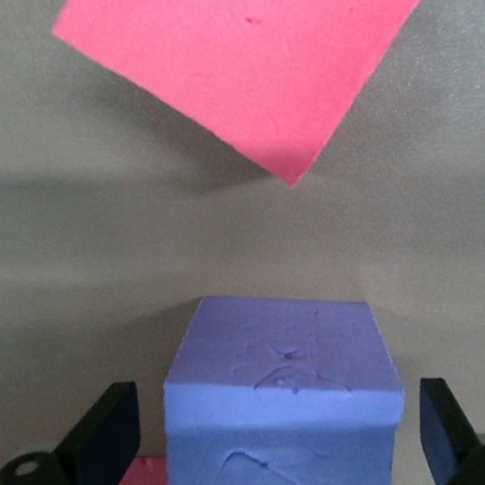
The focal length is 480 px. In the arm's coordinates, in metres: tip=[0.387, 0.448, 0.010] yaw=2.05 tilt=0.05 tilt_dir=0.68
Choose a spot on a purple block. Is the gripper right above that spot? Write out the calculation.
Purple block: pixel (279, 409)
Spot straight below the gripper: (279, 388)
Gap right in the picture ≈ 0.003 m
Gap up in the picture ≈ 0.019 m (measured in the arm's xy plane; from this camera angle, the point appears below the landing spot)
Picture right, in the arm's axes = (cos(yaw), sin(yaw)) = (cos(2.05), sin(2.05)) = (-0.461, 0.887)
Picture up, in the arm's axes = (-sin(yaw), cos(yaw)) = (-0.887, -0.461)
Move = gap right × picture right + gap up × picture up = 0.003 × (-0.461, 0.887) + 0.019 × (-0.887, -0.461) = (-0.018, -0.006) m
Target = tip + move = (0.387, 0.448) + (-0.018, -0.006) = (0.369, 0.442) m
Distance to move = √((-0.018)² + (-0.006)²) = 0.019 m
Lined up (within 0.02 m)? 0.019 < 0.02, so yes
